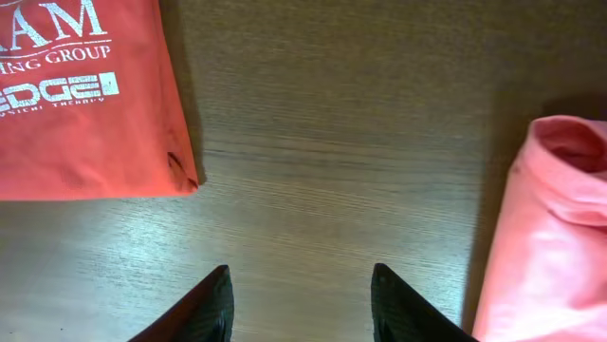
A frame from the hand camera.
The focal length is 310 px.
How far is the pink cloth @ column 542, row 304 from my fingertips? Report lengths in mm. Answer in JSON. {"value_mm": 228}
